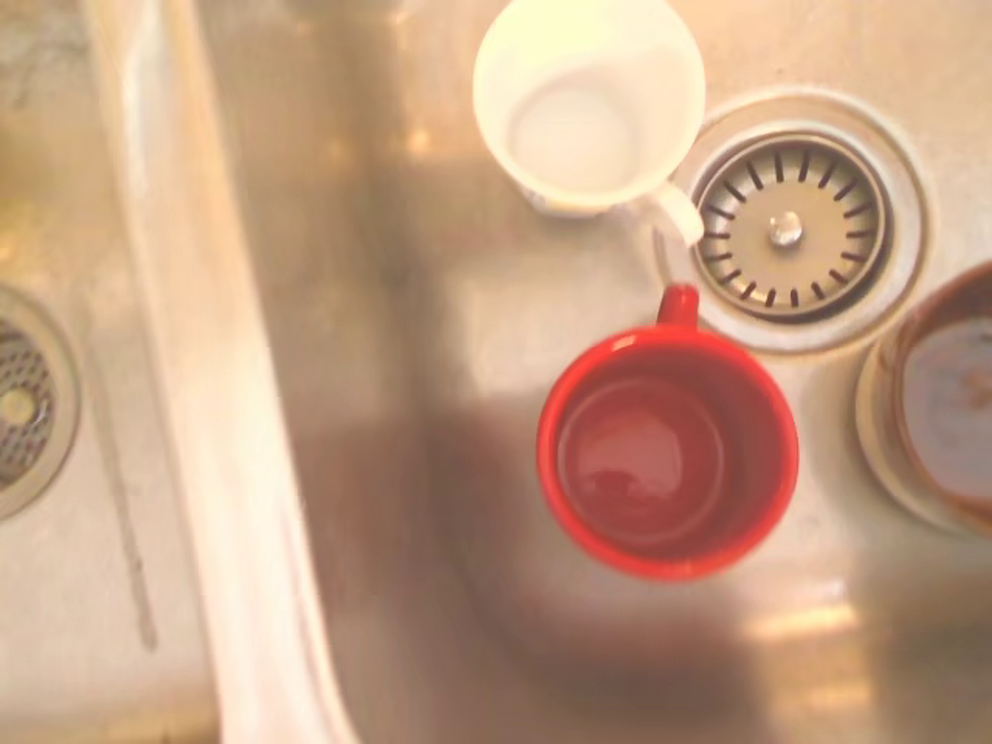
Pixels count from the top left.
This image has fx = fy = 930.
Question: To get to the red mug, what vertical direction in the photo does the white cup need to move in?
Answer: down

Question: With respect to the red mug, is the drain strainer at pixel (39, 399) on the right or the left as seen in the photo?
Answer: left

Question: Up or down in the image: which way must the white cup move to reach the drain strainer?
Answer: down

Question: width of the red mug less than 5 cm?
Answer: no

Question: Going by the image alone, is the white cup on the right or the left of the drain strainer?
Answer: right

